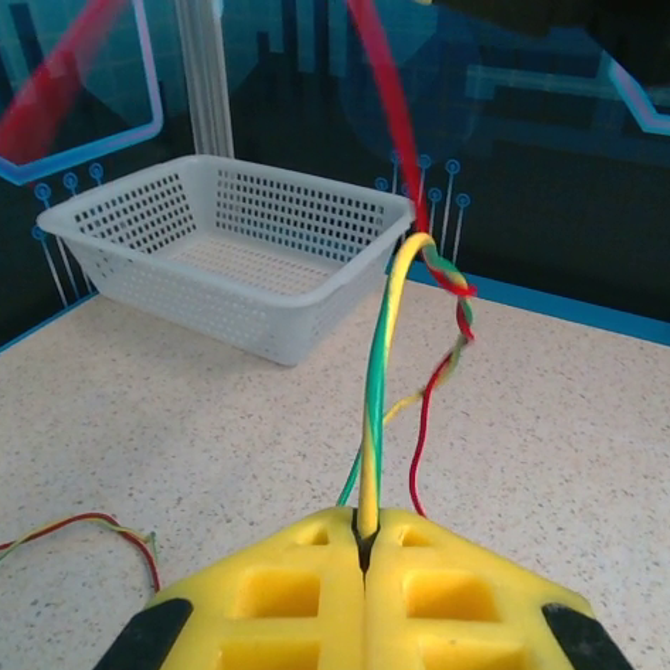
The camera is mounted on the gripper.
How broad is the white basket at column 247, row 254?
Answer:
14.2in
